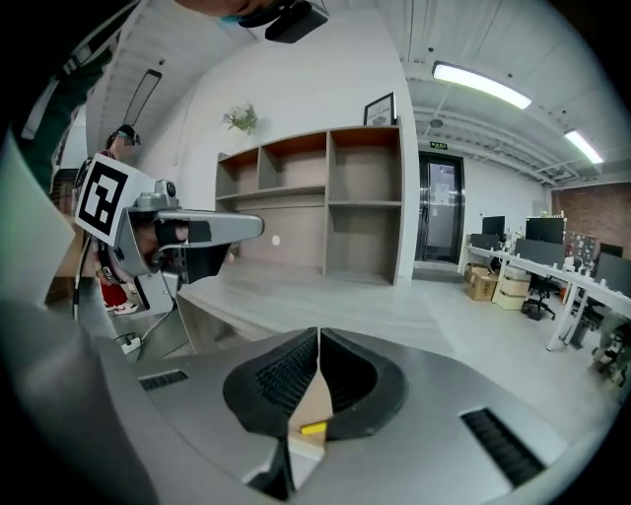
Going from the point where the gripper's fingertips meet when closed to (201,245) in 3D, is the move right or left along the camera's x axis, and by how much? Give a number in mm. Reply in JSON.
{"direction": "left", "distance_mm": 99}

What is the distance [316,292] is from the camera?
0.420 m

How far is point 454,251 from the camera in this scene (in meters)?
2.709

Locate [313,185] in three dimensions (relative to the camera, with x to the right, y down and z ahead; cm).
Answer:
(-2.1, -24.6, 51.0)

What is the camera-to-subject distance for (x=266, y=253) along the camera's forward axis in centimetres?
79.2

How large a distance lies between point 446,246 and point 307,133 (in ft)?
12.126

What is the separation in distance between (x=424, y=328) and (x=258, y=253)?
80.6 centimetres

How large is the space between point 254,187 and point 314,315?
74.2cm

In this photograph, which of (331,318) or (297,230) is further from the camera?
(297,230)

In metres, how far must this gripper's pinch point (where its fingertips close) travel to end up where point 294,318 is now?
0.202

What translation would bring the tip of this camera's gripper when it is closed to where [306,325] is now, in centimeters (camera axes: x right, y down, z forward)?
(-1.7, 8.2, 15.9)

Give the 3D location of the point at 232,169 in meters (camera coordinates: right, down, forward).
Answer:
(-0.513, -0.504, 0.744)

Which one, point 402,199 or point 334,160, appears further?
point 334,160

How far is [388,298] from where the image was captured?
0.384 metres

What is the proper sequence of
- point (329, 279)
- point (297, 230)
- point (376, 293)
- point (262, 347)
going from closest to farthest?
point (262, 347) < point (376, 293) < point (329, 279) < point (297, 230)

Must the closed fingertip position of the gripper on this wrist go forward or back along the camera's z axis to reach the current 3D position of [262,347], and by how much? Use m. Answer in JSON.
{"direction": "back", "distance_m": 0.033}

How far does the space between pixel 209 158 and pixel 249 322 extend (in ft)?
4.007

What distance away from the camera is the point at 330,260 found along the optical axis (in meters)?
0.616

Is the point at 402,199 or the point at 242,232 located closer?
the point at 242,232

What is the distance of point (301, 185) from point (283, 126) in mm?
451

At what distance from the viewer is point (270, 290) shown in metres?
0.419

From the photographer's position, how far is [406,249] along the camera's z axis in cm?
56.6

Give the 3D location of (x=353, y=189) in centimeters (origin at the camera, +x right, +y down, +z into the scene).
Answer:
(14.5, -27.0, 59.1)

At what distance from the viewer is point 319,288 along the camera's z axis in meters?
0.451

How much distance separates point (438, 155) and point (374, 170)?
3.521 m

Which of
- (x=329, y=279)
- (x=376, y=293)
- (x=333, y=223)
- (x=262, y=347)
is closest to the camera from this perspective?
(x=262, y=347)

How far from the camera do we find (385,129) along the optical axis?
0.405 meters
